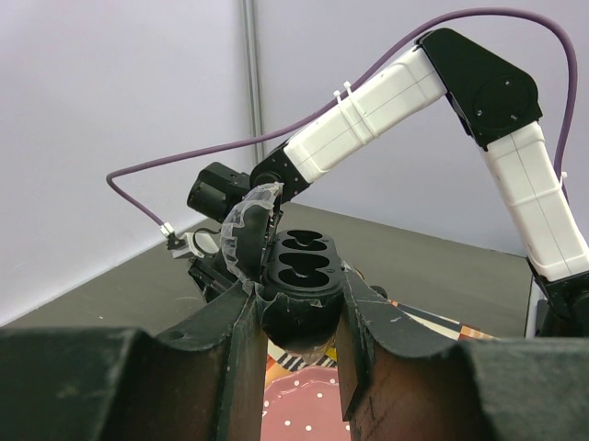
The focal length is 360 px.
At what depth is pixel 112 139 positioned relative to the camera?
0.697 m

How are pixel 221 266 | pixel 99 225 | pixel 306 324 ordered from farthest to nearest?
pixel 99 225 → pixel 221 266 → pixel 306 324

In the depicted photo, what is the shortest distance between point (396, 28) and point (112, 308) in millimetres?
763

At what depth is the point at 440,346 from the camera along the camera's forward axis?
6.4 cm

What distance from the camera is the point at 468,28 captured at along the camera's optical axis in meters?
0.667

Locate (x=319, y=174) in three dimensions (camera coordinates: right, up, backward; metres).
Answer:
(0.024, 0.055, -0.423)

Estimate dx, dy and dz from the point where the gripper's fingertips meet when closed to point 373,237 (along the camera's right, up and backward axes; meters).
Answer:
(0.163, -0.017, -0.652)

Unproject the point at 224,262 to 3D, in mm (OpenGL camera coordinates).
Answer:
(-101, -55, -484)

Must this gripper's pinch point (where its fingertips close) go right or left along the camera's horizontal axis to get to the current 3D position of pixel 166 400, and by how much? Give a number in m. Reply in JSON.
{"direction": "left", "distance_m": 0.016}

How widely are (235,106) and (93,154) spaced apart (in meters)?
0.399

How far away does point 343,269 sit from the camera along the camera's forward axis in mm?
129

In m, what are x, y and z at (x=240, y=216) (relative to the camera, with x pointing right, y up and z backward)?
(-0.018, 0.001, -0.108)

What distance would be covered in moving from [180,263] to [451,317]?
1.676 ft

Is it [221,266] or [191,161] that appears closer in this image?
[221,266]

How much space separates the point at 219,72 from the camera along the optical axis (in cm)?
88.2

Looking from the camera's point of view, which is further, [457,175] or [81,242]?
[457,175]

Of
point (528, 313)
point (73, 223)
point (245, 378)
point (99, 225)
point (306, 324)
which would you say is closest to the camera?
point (245, 378)

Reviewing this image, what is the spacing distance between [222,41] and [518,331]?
2.822 feet

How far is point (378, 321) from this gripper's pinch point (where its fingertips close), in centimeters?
6.7

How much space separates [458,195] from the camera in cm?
79.4

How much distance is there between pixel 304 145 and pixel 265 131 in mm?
644

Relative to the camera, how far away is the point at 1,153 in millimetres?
554

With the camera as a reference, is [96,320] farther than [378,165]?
No

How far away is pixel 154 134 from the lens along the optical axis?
77.0 centimetres

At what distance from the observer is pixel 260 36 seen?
916mm

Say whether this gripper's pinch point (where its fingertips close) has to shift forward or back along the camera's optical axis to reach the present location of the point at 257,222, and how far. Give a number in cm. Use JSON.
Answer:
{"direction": "back", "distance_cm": 4.1}

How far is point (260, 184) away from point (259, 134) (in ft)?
2.074
